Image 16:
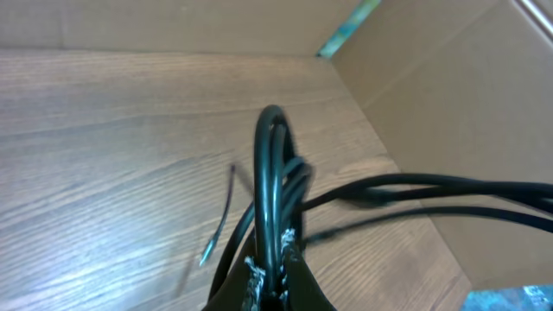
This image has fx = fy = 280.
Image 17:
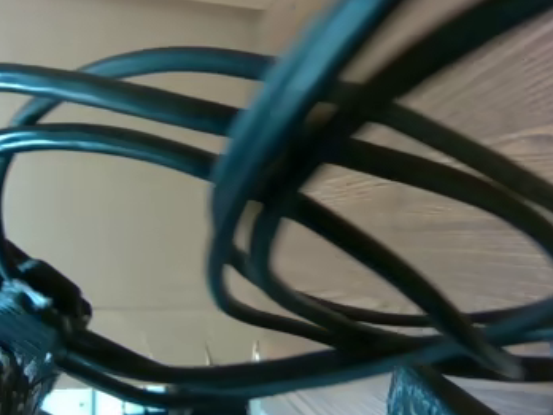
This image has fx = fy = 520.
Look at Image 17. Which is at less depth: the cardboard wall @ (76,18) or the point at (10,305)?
point at (10,305)
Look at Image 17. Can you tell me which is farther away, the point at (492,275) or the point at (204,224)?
point at (204,224)
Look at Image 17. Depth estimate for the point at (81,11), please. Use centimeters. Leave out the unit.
96.5
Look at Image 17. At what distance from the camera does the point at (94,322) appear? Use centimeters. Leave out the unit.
95.1
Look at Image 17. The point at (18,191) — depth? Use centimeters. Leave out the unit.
90.7
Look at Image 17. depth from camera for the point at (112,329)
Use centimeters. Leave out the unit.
96.1
